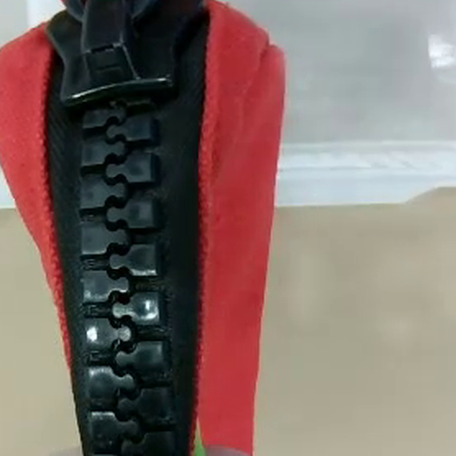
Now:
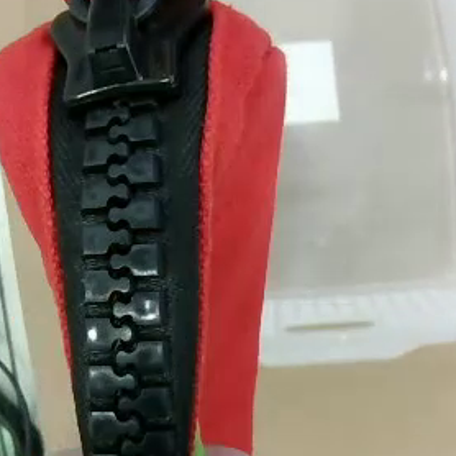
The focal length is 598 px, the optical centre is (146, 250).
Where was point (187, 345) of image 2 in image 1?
on the gripper
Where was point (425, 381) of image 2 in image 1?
[39, 292]
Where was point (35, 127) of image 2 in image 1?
on the gripper
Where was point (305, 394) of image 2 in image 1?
out of view
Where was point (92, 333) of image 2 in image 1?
moved
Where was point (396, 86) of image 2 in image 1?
out of view
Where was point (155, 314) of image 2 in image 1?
moved
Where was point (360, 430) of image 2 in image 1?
out of view
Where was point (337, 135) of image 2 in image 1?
out of view
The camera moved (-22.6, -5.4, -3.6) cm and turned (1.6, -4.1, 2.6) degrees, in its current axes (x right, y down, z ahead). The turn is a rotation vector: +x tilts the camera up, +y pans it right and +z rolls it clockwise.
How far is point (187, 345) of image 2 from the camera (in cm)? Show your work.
Match in image 1: it moves with the camera, so can't triangulate
Estimated depth ≈ 9.7 cm
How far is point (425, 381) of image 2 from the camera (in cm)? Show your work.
Match in image 1: (39, 292)
Lens distortion: too large to triangulate
Estimated depth ≈ 37.2 cm
